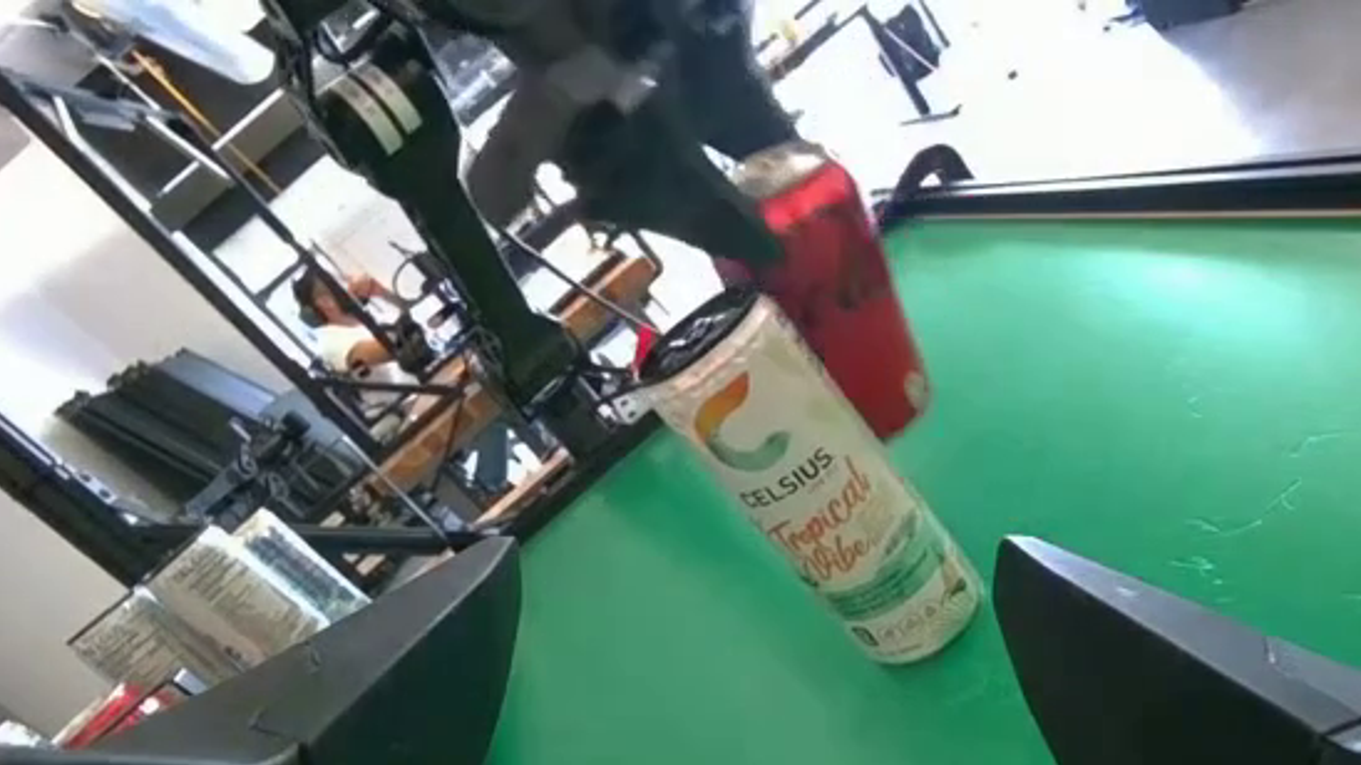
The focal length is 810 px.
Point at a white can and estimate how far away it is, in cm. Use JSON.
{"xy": [818, 517], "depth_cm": 29.4}
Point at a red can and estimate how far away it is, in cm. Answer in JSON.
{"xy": [835, 257], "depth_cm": 30.3}
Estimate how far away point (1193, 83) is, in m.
2.46
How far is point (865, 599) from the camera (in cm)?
31.5
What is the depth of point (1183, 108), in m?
2.35
